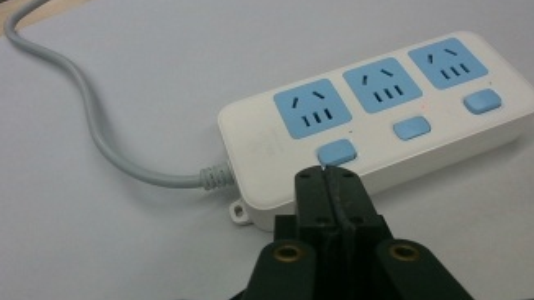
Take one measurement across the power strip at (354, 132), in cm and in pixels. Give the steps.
Physical span ≈ 17.0 cm
Endpoints: (233, 173), (522, 76)
Span in pixels = √((522 − 233)² + (173 − 76)²) = 305 px
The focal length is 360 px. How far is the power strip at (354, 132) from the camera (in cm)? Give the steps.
Depth = focal length × physical span / span in pixels = 360 × 17.0 / 305 = 20.1 cm
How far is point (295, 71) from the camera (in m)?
0.25
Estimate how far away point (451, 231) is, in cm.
18.3
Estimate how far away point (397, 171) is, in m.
0.18
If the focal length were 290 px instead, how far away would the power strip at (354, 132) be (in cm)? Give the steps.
Depth = focal length × physical span / span in pixels = 290 × 17.0 / 305 = 16.2 cm
